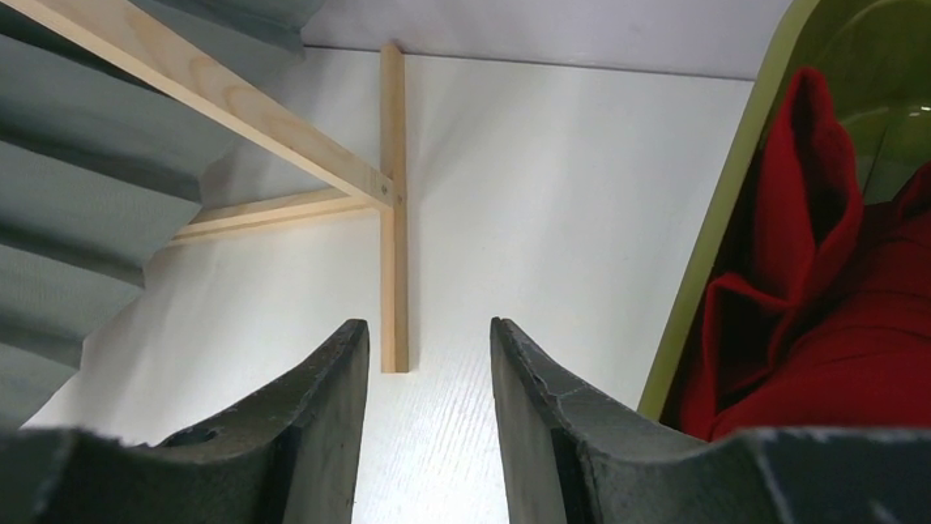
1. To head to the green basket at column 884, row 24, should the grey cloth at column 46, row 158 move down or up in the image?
up
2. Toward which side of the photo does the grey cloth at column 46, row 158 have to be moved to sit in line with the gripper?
right
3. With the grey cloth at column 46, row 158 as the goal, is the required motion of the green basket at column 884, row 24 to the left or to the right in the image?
left
